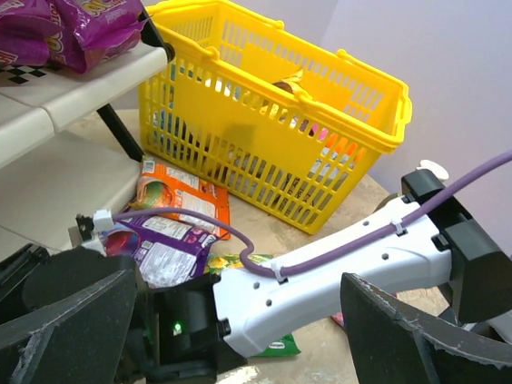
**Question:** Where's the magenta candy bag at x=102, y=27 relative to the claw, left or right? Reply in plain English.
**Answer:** Easy: left.

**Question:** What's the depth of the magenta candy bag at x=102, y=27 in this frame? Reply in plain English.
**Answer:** Roughly 13.7 inches from the viewpoint.

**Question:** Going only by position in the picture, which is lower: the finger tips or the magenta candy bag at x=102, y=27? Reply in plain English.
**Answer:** The finger tips are lower in the picture.

